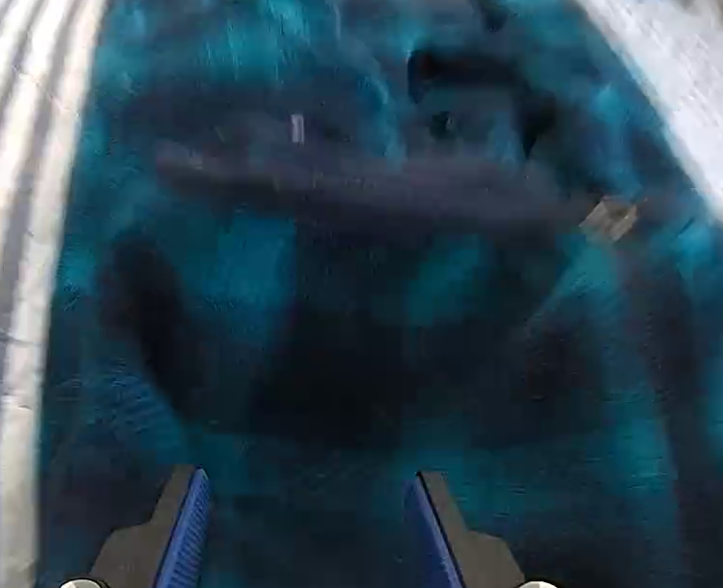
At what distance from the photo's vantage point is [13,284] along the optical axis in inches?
7.62

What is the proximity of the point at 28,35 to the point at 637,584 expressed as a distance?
390mm

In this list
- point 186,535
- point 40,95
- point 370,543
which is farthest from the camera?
point 40,95

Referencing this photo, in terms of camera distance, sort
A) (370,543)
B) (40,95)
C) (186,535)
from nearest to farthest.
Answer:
(186,535) < (370,543) < (40,95)

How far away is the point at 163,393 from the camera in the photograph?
171mm

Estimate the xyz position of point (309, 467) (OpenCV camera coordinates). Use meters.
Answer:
(-0.015, 0.050, 0.166)

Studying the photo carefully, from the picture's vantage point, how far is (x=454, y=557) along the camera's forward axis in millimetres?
87

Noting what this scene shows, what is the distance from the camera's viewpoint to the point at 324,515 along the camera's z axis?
6.28 inches

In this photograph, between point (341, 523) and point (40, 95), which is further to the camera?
point (40, 95)

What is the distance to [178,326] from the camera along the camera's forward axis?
0.177m

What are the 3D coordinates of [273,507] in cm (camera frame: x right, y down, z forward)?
(-2.4, 6.0, 15.9)

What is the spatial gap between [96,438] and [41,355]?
4.3 cm

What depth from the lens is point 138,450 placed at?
16.0 cm

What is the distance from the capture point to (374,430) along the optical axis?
0.172 m

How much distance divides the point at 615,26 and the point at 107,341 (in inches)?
22.15

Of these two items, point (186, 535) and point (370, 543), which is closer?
point (186, 535)

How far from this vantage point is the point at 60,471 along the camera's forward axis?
0.507 ft

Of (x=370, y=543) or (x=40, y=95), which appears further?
(x=40, y=95)

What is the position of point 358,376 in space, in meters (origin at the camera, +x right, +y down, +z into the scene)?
(-0.001, 0.025, 0.178)

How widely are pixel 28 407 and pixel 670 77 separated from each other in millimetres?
555

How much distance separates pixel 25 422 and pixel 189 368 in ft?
0.196

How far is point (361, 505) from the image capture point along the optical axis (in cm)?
16.2

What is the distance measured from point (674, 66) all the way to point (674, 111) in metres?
0.115
